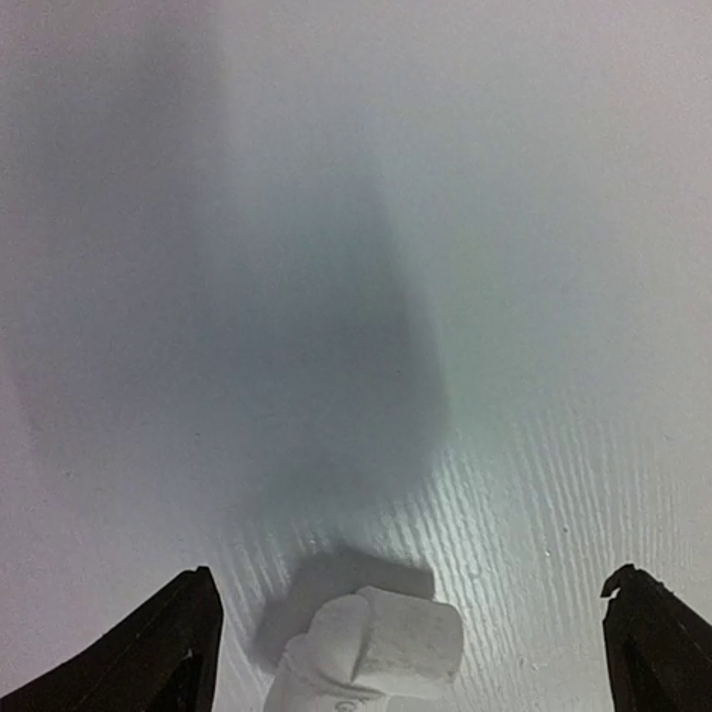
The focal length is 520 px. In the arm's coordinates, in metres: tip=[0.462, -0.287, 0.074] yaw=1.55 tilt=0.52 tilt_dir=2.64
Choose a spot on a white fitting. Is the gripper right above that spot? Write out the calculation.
White fitting: pixel (376, 644)
Spot straight below the gripper: (366, 501)
Error right in the picture ≈ -0.002 m
Error up in the picture ≈ -0.036 m
Picture right, in the arm's axes = (cos(yaw), sin(yaw)) = (cos(1.55), sin(1.55)) = (0.021, 1.000)
Picture up, in the arm's axes = (-sin(yaw), cos(yaw)) = (-1.000, 0.021)
Move = error right * picture right + error up * picture up = -0.002 * (0.021, 1.000) + (-0.036) * (-1.000, 0.021) = (0.036, -0.003) m
New position = tip + move = (0.462, -0.287) + (0.036, -0.003) = (0.498, -0.290) m
Length of the move = sqrt(0.036^2 + (-0.003)^2) = 0.036 m
Lined up (within 0.02 m)? 0.036 >= 0.02, so no
